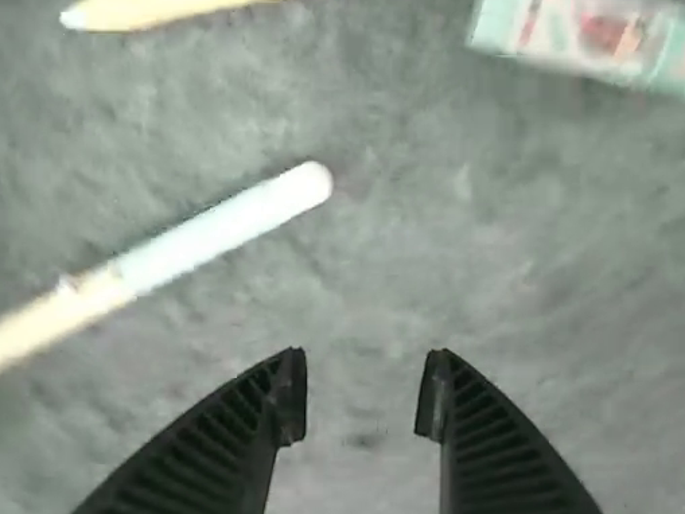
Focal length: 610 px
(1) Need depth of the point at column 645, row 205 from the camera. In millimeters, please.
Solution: 165 millimetres
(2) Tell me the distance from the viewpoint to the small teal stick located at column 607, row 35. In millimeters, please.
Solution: 135 millimetres
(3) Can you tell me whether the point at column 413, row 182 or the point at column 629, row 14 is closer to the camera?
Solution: The point at column 629, row 14
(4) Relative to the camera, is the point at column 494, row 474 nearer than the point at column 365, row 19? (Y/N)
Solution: Y
